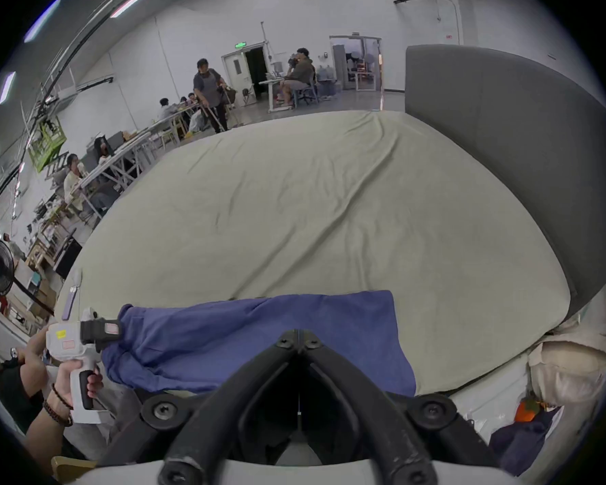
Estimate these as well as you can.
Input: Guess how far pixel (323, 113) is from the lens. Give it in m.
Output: 1.097 m
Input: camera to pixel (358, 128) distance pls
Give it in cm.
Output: 81.3 cm
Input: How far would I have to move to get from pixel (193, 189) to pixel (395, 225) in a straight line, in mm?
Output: 679 mm
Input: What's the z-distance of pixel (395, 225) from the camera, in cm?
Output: 38.1 cm
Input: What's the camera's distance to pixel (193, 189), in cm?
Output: 63.4 cm
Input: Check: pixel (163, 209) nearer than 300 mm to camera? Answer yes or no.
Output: No
